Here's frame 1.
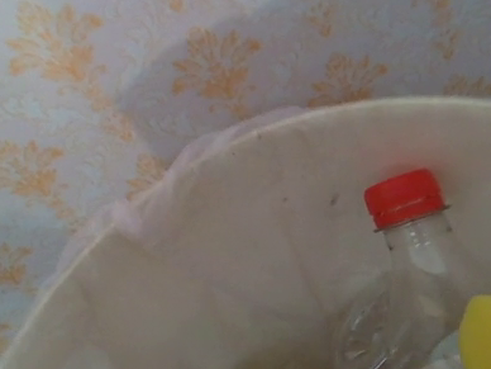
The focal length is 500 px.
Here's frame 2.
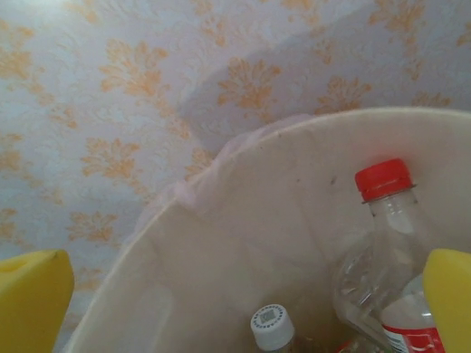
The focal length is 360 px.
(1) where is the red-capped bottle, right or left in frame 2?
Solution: Right.
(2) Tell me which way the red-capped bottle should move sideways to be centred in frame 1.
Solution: Left.
